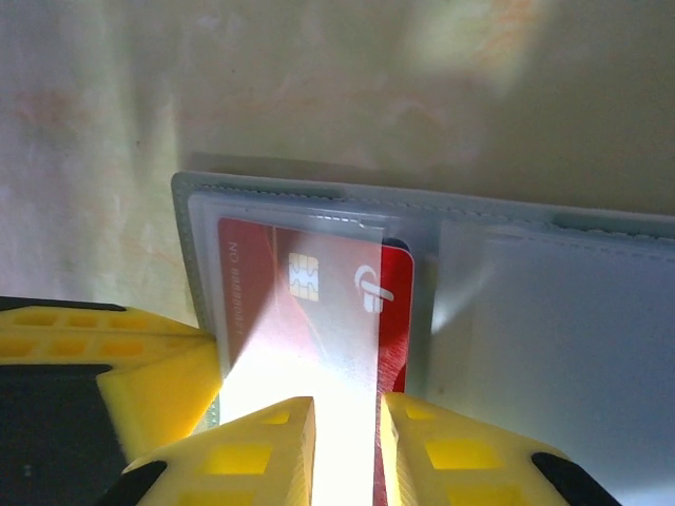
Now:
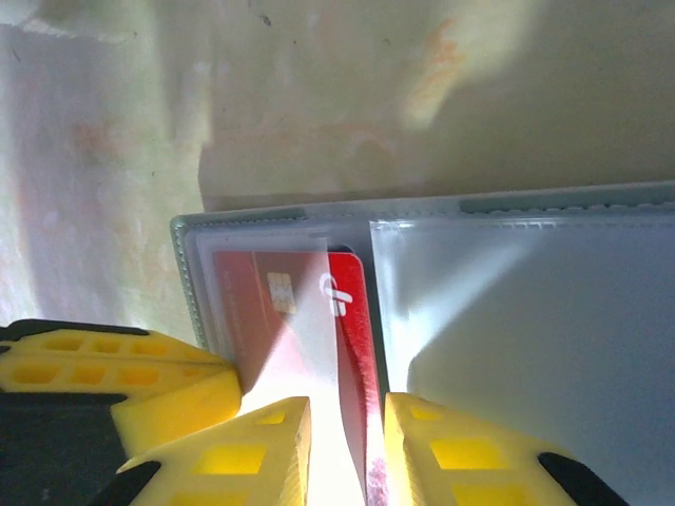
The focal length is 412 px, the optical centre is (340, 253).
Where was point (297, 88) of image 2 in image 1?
[329, 47]
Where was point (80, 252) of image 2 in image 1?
[40, 233]
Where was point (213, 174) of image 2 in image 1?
[215, 144]
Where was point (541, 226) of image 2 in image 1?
moved
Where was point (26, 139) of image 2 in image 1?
out of view
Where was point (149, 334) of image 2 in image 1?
moved
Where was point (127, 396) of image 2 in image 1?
moved
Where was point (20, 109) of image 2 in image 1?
out of view
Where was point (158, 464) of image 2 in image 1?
on the gripper
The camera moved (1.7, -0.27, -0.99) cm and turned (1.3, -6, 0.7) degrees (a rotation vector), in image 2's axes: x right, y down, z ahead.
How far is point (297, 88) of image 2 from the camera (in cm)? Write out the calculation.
Match in image 1: (329, 47)
Lens distortion: small
Without the rotation = (329, 47) rotated by (-1.3, 6, -0.7) degrees = (370, 58)
Shift in x = 370 - 297 = 73 px
Pixels from centre = 370 - 340 = 30 px
Depth = (focal length * move right - pixels from centre * move ahead) / shift = (412 * 1.7 - 30 * (-0.99)) / 73 = (700.4 - (-29.7)) / 73 = 730.1 / 73 = 10.0 cm
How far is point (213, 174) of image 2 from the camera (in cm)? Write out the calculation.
Match in image 1: (215, 144)
Lens distortion: small
Without the rotation = (215, 144) rotated by (-1.3, 6, -0.7) degrees = (260, 158)
Shift in x = 260 - 213 = 47 px
Pixels from centre = 260 - 340 = -80 px
Depth = (focal length * move right - pixels from centre * move ahead) / shift = (412 * 1.7 - (-80) * (-0.99)) / 47 = (700.4 - 79.2) / 47 = 621.2 / 47 = 13.2 cm
